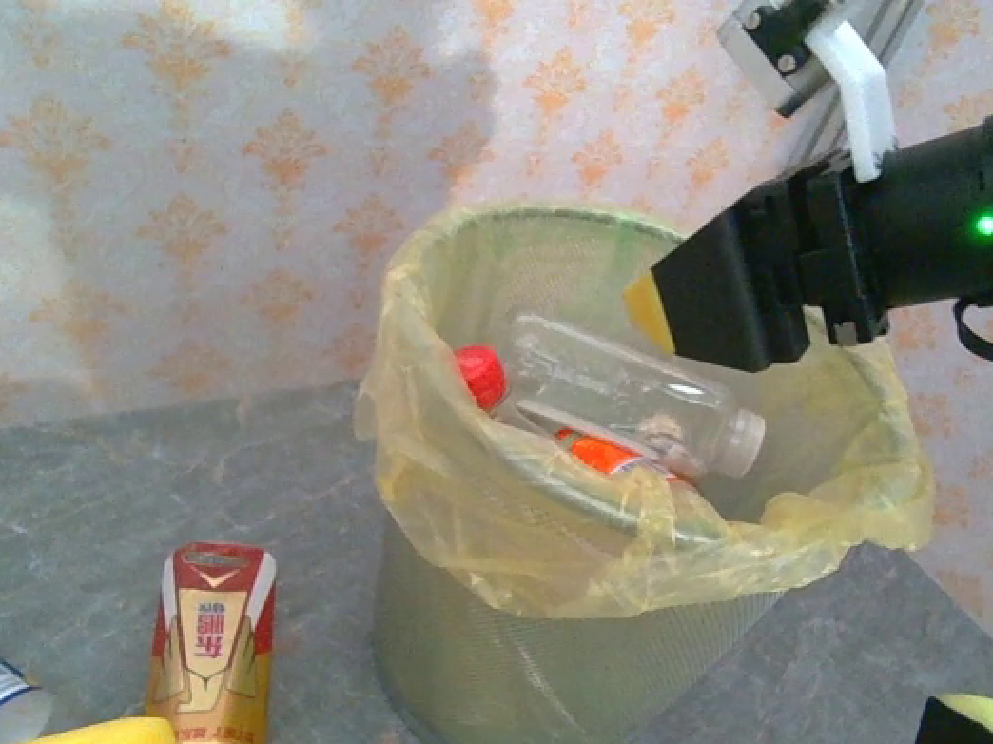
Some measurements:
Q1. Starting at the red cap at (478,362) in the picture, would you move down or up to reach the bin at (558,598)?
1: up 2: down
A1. 2

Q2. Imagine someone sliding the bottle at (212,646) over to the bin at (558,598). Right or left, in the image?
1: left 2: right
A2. 2

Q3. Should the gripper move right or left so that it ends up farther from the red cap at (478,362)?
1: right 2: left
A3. 1

